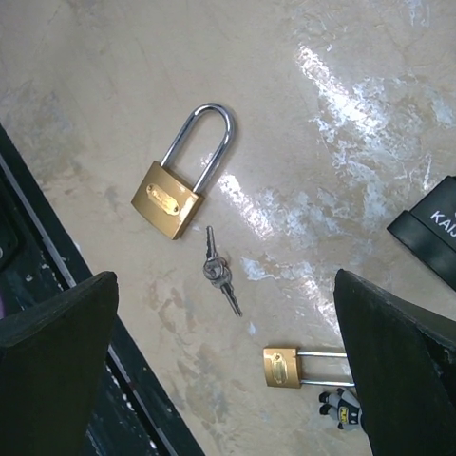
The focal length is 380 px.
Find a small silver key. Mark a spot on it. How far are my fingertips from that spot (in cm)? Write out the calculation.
Where the fingertips would meet: pixel (224, 278), depth: about 14.9 cm
Small silver key: pixel (217, 271), depth: about 30.9 cm
Forward = object depth - fingertip depth = 30.9 - 14.9 = 16.0 cm
Right of the fingertips: about -0.8 cm
Down from the fingertips: about 1.3 cm
Distance = sqrt(forward^2 + right^2 + down^2) = sqrt(16.0^2 + (-0.8)^2 + 1.3^2) = 16.1 cm
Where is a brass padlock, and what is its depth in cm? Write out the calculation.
Pixel: (164, 199)
Opposite edges: (152, 224), (222, 106)
Size in the image = sqrt((222 - 152)^2 + (224 - 106)^2) = 137 px
Physical size: about 11.3 cm
Depth = focal length * physical size / size in the image = 380 * 11.3 / 137 = 31.3 cm
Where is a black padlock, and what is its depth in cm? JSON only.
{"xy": [453, 232], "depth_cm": 21.3}
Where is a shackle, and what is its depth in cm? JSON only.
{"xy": [211, 106], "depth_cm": 30.6}
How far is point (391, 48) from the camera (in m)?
0.250
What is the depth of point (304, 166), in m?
0.278
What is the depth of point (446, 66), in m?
0.236
